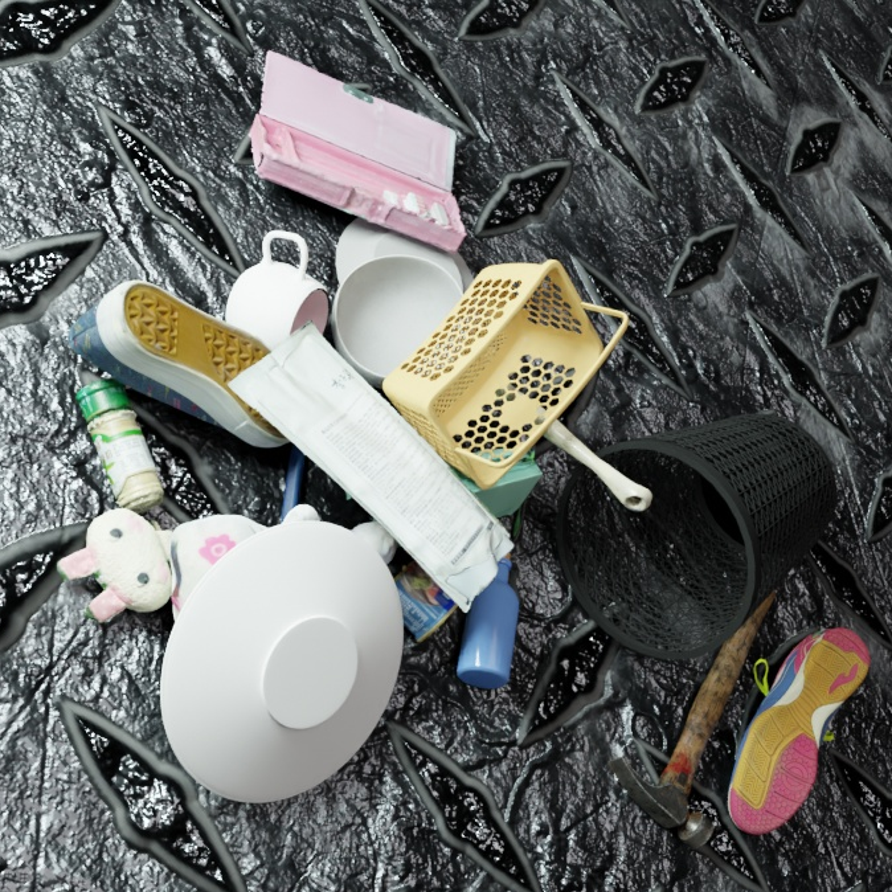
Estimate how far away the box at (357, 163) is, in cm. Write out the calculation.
Endpoints: (249, 133), (462, 222)
Real size ≈ 24.0 cm
Size in the image = √((462 − 249)² + (222 − 133)²) = 231 px
Focal length ≈ 1210 px
Distance from the camera = focal length × real size ÷ size in the image = 1210 × 24.0 ÷ 231 = 125.7 cm
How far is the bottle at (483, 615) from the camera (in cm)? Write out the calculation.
Endpoints: (505, 558), (483, 688)
Real size ≈ 12.4 cm
Size in the image = √((505 − 483)² + (688 − 558)²) = 132 px
Distance from the camera = focal length × real size ÷ size in the image = 1210 × 12.4 ÷ 132 = 113.7 cm
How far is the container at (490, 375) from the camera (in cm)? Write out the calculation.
Endpoints: (572, 282), (430, 445)
Real size ≈ 19.3 cm
Size in the image = √((572 − 430)² + (445 − 282)²) = 216 px
Distance from the camera = focal length × real size ÷ size in the image = 1210 × 19.3 ÷ 216 = 108.1 cm
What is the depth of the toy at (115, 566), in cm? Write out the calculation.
Endpoints: (56, 566), (172, 566)
Real size ≈ 9.2 cm
Size in the image = 172 − 56 = 116 px
Distance from the camera = focal length × real size ÷ size in the image = 1210 × 9.2 ÷ 116 = 96.0 cm
